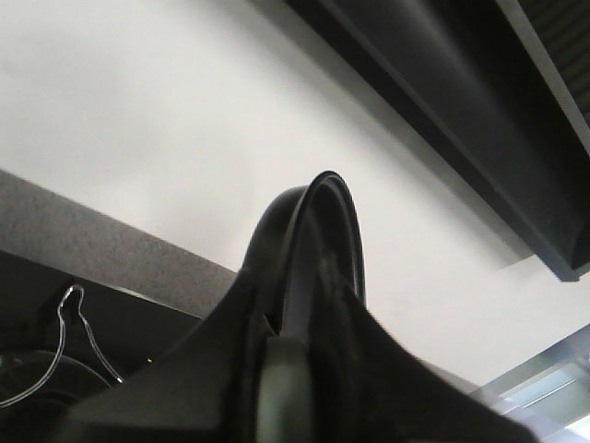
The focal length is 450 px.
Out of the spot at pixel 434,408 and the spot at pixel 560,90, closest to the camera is the spot at pixel 434,408.
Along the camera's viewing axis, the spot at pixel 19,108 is 16.4 in out.
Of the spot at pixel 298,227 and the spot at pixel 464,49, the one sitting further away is the spot at pixel 464,49.
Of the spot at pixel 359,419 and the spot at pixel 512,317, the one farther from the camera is the spot at pixel 512,317.
